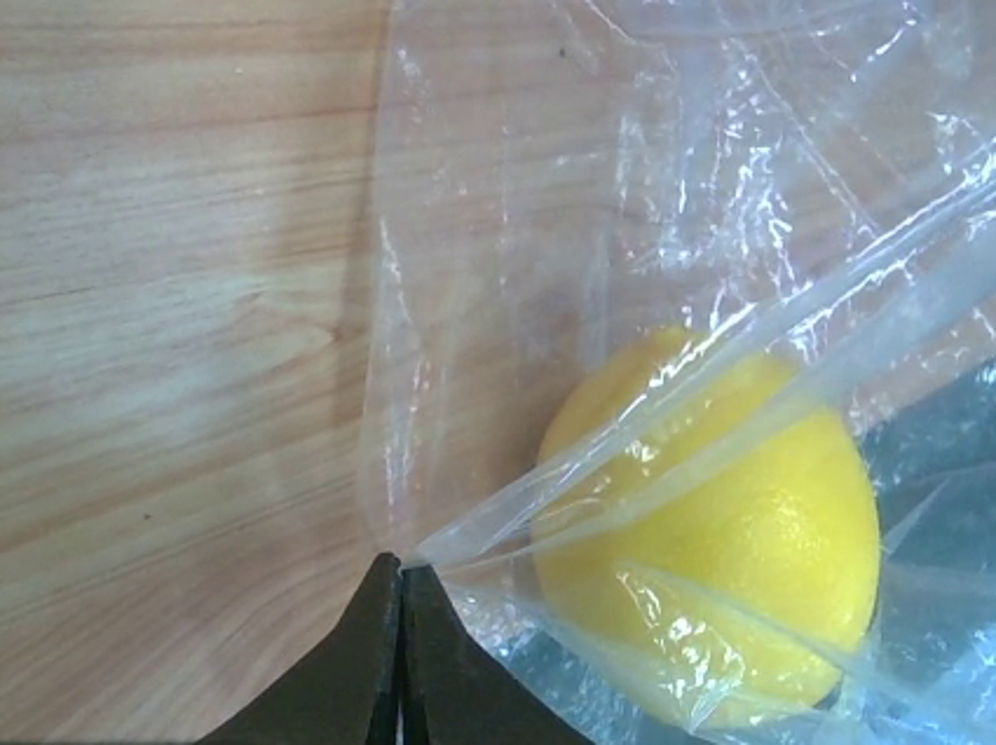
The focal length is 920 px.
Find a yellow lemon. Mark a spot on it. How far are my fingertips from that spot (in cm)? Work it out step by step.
Where the fingertips would meet: pixel (400, 578), depth ~ 14.9 cm
Yellow lemon: pixel (685, 591), depth ~ 16.6 cm
Ahead = object depth - fingertip depth = 16.6 - 14.9 = 1.7 cm
Right of the fingertips ~ 5.2 cm
Down from the fingertips ~ 0.5 cm
Straight-line distance = sqrt(ahead**2 + right**2 + down**2) = sqrt(1.7**2 + 5.2**2 + 0.5**2) = 5.5 cm
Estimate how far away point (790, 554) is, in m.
0.165
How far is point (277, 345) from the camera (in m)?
0.154
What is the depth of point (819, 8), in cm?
21.7
